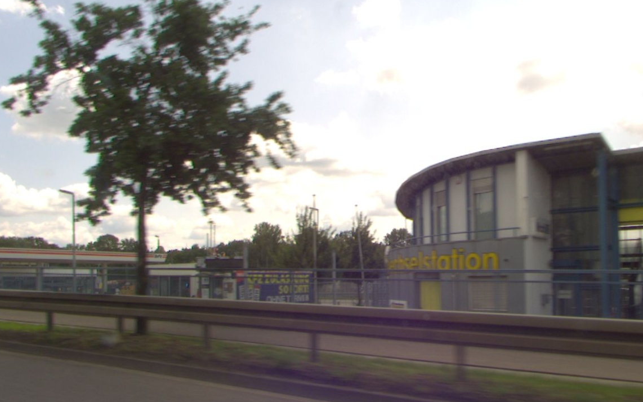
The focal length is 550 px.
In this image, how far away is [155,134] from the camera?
9.90 meters

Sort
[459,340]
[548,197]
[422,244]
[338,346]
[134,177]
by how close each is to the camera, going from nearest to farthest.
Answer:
[459,340]
[338,346]
[134,177]
[548,197]
[422,244]

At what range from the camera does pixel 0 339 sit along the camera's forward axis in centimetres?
974

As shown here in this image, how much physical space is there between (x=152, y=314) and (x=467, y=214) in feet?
47.1

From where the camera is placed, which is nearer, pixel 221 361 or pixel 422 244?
pixel 221 361

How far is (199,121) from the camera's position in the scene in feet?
31.4

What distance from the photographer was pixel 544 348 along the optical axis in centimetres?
482

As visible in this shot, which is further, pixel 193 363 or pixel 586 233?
pixel 586 233

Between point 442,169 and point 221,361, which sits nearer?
point 221,361

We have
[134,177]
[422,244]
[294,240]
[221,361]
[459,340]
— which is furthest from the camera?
[294,240]

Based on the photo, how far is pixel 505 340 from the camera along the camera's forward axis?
16.6ft

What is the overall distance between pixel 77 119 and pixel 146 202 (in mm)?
2284

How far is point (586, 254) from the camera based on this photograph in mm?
19000

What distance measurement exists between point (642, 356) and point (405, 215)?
24315mm

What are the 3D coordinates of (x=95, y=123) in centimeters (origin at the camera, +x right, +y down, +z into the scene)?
(-357, -117, 954)

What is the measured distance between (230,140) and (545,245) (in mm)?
13644

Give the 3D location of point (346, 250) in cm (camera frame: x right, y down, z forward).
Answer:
(182, 338, 3912)

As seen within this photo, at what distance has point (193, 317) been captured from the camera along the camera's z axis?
308 inches

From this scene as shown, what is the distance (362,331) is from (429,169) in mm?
15682

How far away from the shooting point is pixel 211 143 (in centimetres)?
935

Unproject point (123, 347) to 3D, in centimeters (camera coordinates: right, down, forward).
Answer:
(-283, 203, 822)

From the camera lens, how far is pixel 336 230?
1353 inches

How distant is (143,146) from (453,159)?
13104mm
